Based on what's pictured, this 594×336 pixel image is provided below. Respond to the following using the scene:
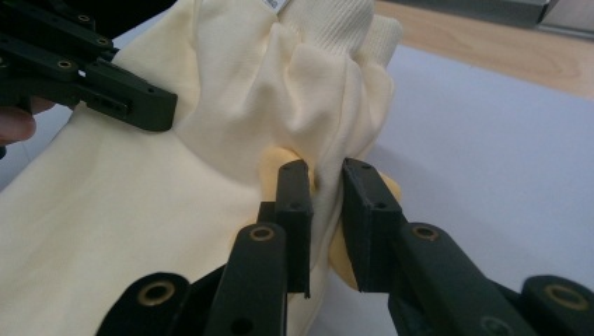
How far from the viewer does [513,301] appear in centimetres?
6.0

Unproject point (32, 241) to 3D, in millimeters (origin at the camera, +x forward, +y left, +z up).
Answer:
(130, 113, -32)

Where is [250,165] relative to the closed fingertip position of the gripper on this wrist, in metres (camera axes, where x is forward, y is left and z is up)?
(0.016, 0.028, 0.007)

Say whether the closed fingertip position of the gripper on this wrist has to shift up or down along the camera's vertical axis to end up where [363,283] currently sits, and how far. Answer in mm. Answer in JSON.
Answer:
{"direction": "down", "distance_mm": 23}

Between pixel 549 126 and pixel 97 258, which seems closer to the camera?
pixel 97 258

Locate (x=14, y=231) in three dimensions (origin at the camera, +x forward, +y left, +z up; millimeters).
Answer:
(128, 119, -27)

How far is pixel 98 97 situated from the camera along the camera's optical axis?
128 mm

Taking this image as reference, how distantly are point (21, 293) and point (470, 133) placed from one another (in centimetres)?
24.5

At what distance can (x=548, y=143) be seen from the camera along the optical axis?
18.1 centimetres

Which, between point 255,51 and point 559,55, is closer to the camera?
point 255,51

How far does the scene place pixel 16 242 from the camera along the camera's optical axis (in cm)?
12.7

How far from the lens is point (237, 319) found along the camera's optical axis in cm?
4.8

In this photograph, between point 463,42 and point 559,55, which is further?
point 463,42

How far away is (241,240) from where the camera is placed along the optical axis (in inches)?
2.61

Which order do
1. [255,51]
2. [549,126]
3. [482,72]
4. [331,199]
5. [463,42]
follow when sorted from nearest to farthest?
[331,199]
[255,51]
[549,126]
[482,72]
[463,42]

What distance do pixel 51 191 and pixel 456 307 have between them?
16.4 cm

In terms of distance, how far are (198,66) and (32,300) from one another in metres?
0.118

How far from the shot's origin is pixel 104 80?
12.6cm

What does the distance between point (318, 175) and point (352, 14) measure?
5.7 cm

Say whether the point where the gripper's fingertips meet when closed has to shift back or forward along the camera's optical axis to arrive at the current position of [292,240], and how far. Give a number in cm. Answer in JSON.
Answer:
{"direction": "back", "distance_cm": 3.8}

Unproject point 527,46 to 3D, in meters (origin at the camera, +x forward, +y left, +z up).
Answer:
(0.267, -0.204, 0.107)

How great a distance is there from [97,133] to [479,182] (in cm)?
20.4

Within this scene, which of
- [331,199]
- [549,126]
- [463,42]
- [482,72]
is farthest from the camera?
[463,42]

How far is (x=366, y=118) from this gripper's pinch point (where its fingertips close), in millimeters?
29

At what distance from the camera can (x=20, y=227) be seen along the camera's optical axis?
129 millimetres

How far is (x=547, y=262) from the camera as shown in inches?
5.61

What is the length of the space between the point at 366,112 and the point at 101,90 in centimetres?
11.1
